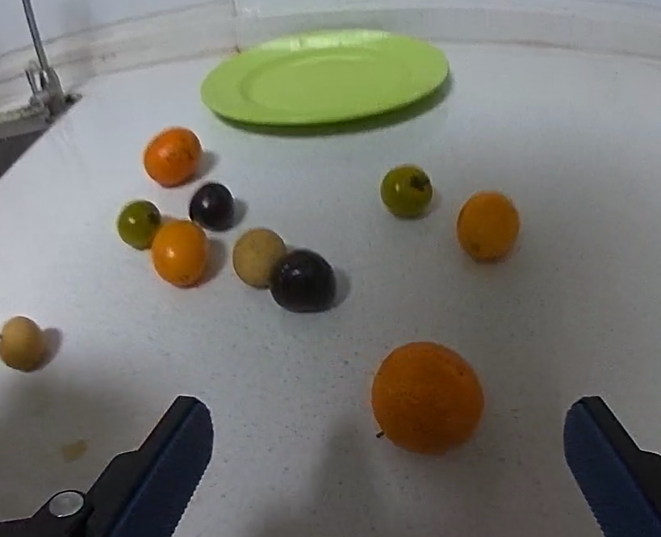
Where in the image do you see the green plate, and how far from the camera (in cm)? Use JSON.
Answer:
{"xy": [323, 76], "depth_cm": 43.2}

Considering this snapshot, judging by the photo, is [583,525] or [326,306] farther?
[326,306]

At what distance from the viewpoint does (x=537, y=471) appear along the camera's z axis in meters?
0.16

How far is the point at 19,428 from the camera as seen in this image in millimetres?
194

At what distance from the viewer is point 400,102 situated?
34.6 cm

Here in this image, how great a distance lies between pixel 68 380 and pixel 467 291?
198 mm

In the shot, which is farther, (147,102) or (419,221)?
(147,102)

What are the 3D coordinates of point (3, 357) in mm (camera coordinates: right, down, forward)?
(-166, 44, 209)

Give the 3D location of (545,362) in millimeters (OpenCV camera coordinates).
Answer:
(90, 40, 194)

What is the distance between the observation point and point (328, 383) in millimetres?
201

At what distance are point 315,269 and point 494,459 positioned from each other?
0.358 ft

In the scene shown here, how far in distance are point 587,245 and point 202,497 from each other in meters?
0.22

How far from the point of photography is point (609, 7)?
0.44 metres

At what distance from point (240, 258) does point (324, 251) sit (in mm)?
47

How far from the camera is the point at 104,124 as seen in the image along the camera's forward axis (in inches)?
16.91

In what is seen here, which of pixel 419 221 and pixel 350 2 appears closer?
pixel 419 221

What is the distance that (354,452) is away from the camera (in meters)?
0.18

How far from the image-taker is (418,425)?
156mm

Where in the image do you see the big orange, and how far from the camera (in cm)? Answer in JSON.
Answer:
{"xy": [427, 396], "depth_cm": 15.6}
